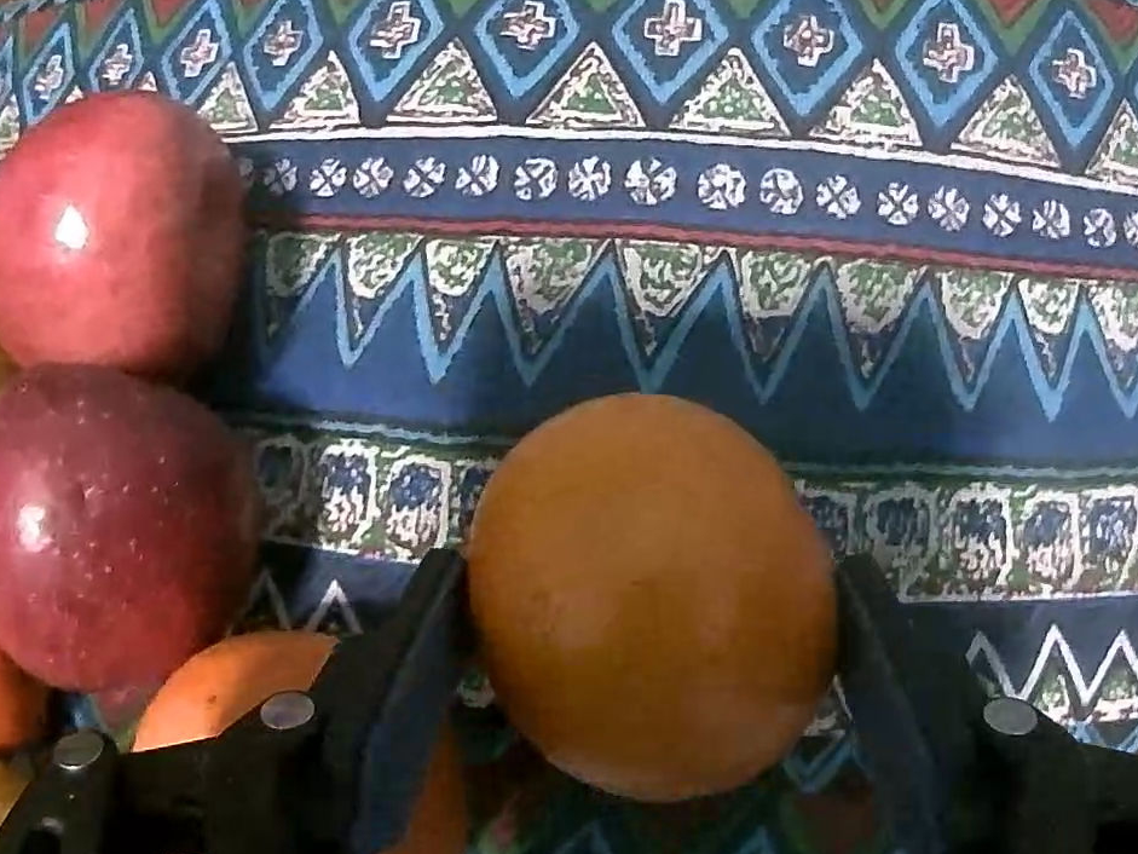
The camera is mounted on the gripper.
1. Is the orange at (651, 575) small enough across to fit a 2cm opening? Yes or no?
no
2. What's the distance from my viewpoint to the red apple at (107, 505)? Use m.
about 0.098m
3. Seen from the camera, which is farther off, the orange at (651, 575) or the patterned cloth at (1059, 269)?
the patterned cloth
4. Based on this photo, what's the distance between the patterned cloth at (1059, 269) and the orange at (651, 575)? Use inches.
about 5.3in
